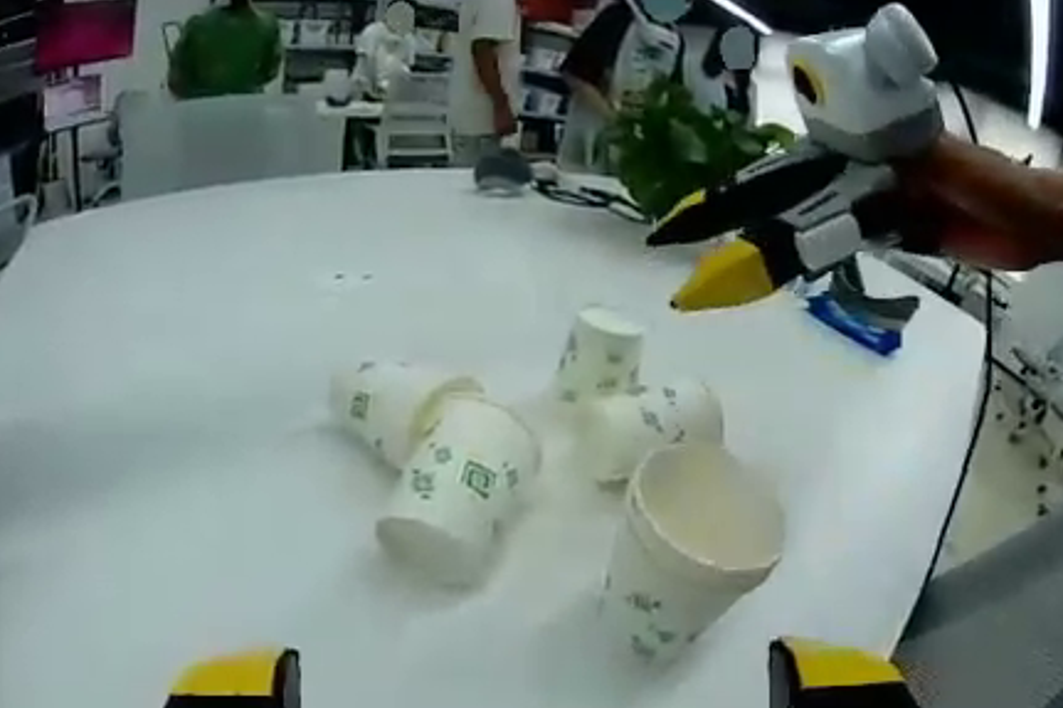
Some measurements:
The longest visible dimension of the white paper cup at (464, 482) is 99mm.
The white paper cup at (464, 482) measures 58mm across.
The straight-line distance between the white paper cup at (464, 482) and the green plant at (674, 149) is 693mm.
